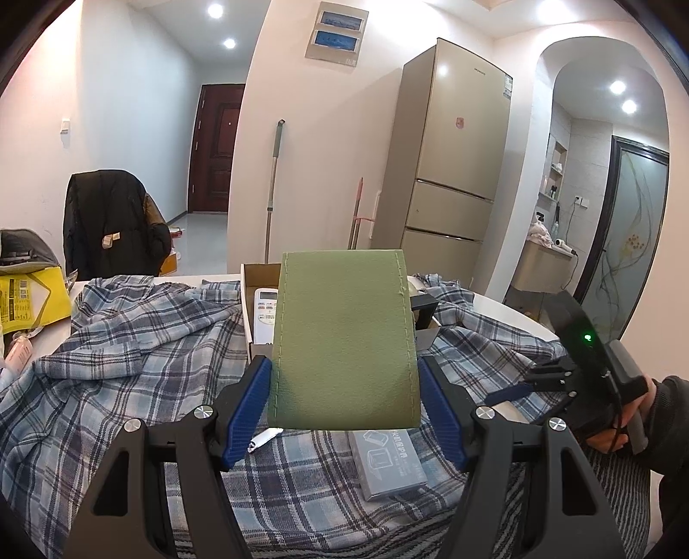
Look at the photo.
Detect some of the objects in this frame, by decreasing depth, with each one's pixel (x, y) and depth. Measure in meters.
1. brown wooden door: [215, 134], 3.214 m
2. beige refrigerator: [447, 149], 1.086 m
3. open cardboard box: [254, 277], 0.390 m
4. white remote control: [265, 299], 0.347 m
5. gray cardboard box: [387, 462], 0.166 m

